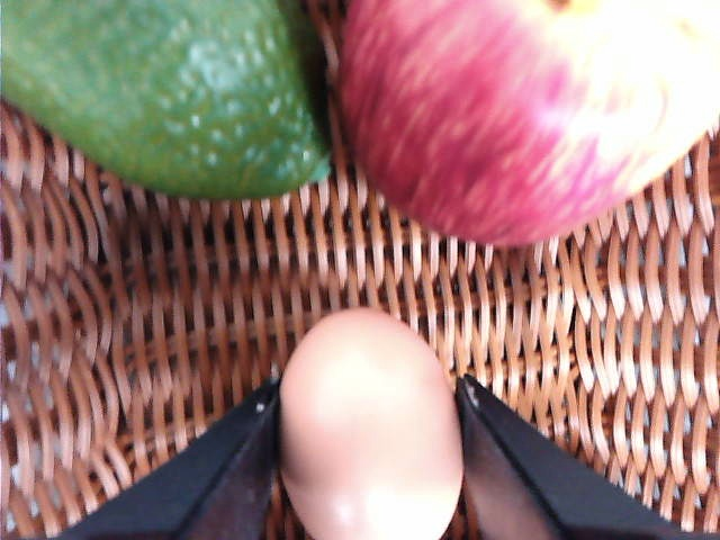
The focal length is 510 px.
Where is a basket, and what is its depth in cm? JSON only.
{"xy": [151, 308], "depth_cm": 13.5}
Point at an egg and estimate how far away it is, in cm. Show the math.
Position in the image: (371, 444)
Edge pixels: (280, 424), (458, 424)
Size in the image = 458 − 280 = 178 px
Actual size ≈ 3.9 cm
Distance = focal length × actual size / size in the image = 510 × 3.9 / 178 = 11.2 cm
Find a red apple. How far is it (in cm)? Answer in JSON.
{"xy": [506, 118], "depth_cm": 7.5}
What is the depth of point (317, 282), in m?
0.141
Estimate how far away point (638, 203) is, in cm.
13.0
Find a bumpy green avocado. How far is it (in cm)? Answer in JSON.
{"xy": [194, 98], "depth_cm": 8.7}
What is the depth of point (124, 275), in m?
0.133
